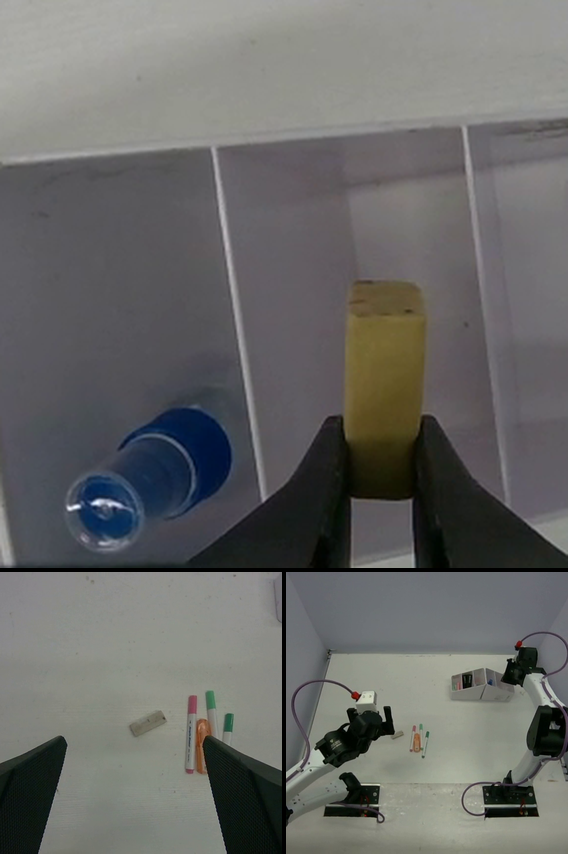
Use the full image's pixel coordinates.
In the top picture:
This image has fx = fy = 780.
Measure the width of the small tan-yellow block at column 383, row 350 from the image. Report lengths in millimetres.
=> ~12 mm.
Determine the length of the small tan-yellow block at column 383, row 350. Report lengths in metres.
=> ~0.037 m.
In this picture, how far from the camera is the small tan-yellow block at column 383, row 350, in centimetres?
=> ~12.4 cm.
